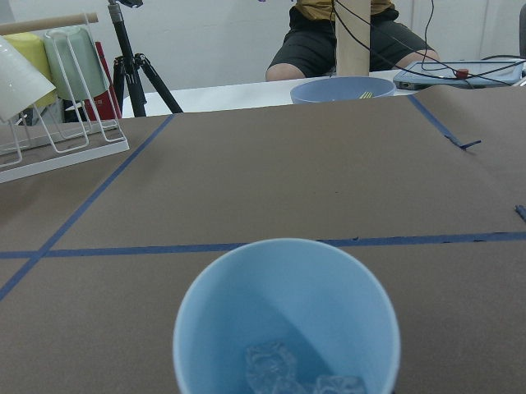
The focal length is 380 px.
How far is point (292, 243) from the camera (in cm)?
15.0
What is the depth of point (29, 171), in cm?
49.1
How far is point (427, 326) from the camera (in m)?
0.221
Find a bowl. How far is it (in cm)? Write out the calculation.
Position in the image: (334, 88)
Edges: (290, 92), (393, 83)
Apparent size = √((393 - 290)² + (92 - 83)²) = 103 px
Real size ≈ 19.8 cm
Distance = focal length × real size / apparent size = 380 × 19.8 / 103 = 73.0 cm
